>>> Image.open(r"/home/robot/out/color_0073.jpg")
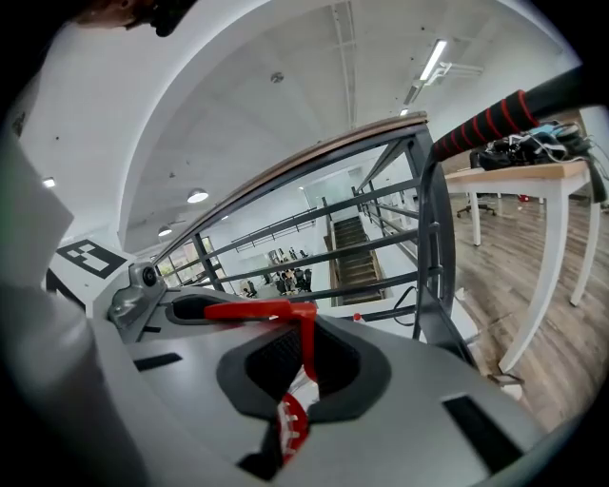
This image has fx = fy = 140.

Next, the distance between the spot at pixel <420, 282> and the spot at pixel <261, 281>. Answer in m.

8.171 m

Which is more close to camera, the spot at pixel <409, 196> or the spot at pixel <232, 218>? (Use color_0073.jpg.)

the spot at pixel <409, 196>

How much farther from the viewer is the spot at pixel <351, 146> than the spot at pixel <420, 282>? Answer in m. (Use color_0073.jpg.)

0.112 m

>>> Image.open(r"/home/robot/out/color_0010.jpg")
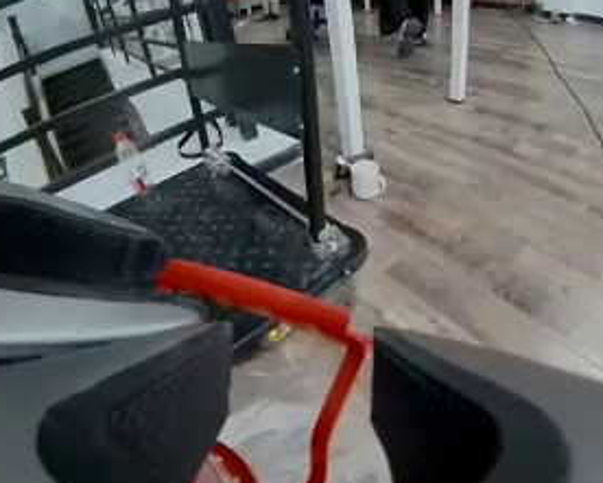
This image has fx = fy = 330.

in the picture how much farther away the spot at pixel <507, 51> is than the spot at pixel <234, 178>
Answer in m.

0.968 m

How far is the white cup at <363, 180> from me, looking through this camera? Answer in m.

0.944 m

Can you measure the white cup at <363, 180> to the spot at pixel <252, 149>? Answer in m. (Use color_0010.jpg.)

0.444 m

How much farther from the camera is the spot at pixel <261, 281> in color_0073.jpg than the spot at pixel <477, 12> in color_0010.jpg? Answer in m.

4.704 m

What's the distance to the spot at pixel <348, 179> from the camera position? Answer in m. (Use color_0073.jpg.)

6.665 m

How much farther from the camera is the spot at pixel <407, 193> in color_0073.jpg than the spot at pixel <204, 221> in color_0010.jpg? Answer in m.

0.282 m

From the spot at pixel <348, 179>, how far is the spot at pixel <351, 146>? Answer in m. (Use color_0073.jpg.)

7.190 m

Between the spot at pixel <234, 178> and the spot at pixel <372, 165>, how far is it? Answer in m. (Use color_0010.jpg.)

0.403 m

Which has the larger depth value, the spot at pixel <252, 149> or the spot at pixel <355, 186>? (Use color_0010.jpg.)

the spot at pixel <252, 149>

